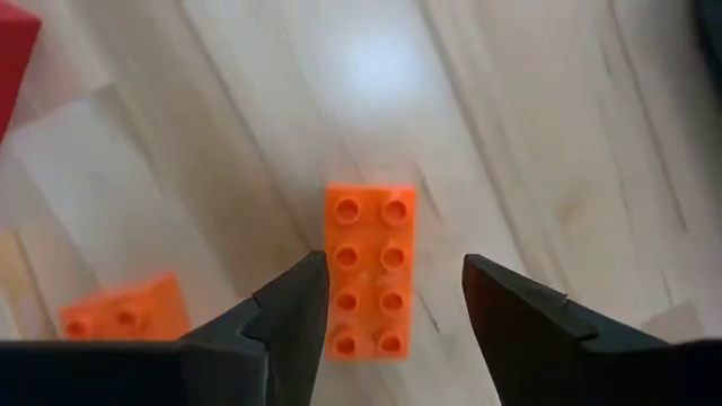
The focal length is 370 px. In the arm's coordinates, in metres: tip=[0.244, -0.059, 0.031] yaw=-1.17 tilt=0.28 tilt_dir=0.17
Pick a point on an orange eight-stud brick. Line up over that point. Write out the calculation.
Orange eight-stud brick: at (369, 271)
Where the gripper would land: (397, 259)
Gap right in the picture ≈ -0.010 m
Gap up in the picture ≈ -0.005 m
Picture right, in the arm's axes = (cos(yaw), sin(yaw)) = (cos(-1.17), sin(-1.17)) = (0.390, -0.921)
Picture up, in the arm's axes = (-sin(yaw), cos(yaw)) = (0.921, 0.390)
Move = gap right × picture right + gap up × picture up = -0.010 × (0.390, -0.921) + (-0.005) × (0.921, 0.390) = (-0.009, 0.007) m
New position = tip + move = (0.244, -0.059) + (-0.009, 0.007) = (0.235, -0.052) m
Length of the move = √((-0.009)² + 0.007²) = 0.011 m
Lined up to begin with (within 0.02 m)? 0.011 < 0.02, so yes
